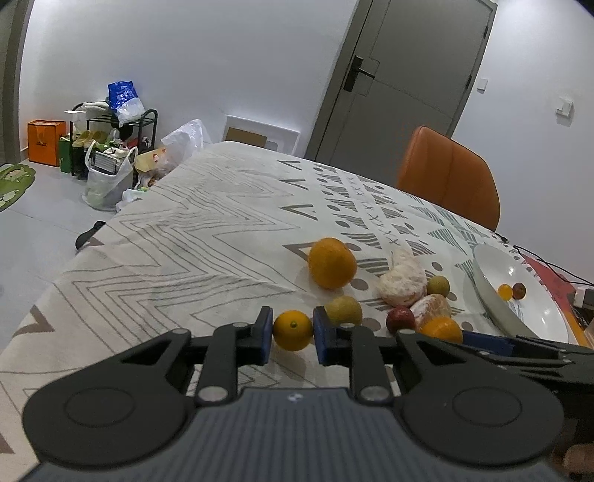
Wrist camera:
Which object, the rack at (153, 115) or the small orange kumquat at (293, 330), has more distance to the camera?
The rack
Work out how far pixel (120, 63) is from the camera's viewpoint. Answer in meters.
1.238 meters
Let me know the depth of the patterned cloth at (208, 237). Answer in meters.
0.231 meters
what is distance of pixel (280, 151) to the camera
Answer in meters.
1.630 meters
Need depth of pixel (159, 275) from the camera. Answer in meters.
0.182 meters
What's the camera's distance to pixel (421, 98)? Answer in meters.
1.424 meters
